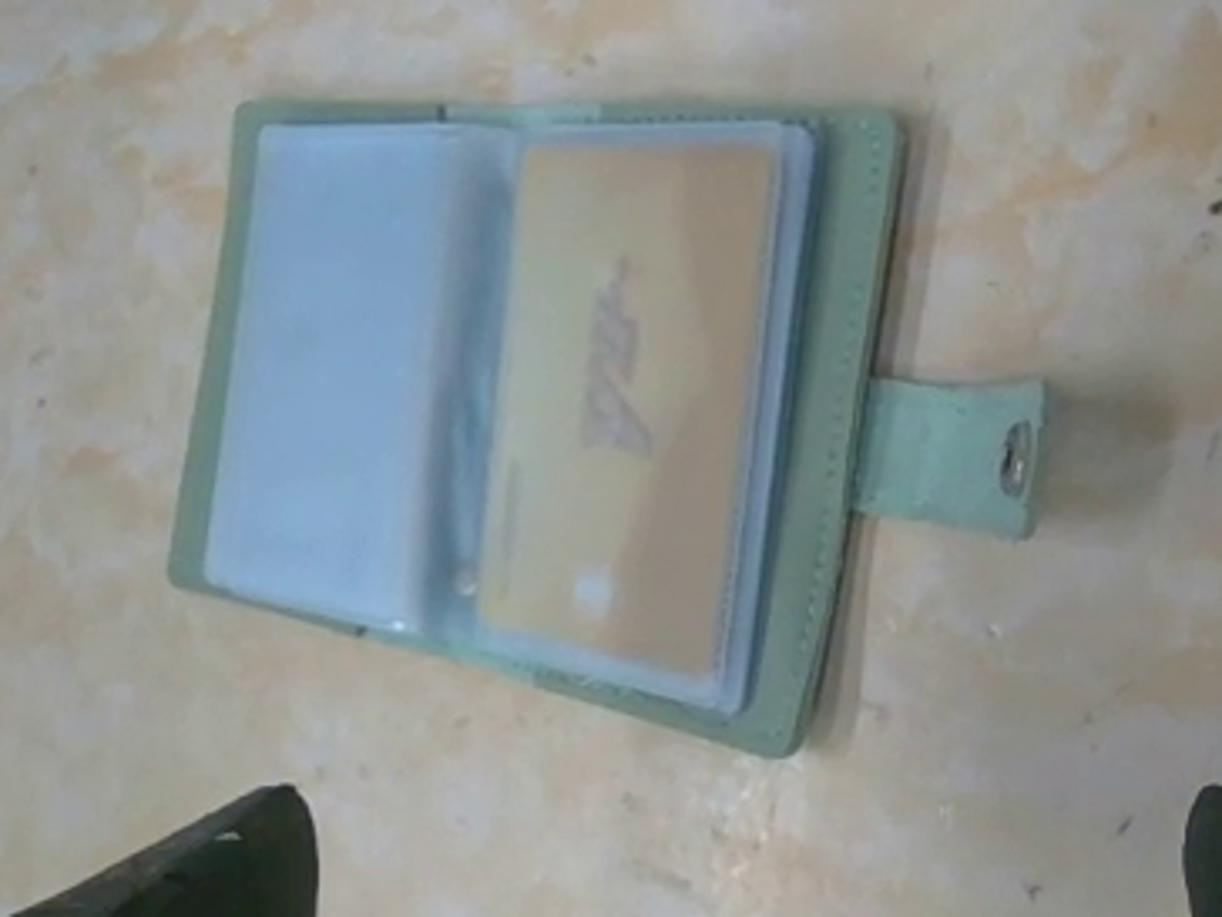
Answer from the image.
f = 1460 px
The estimated length of the card is 0.09m.
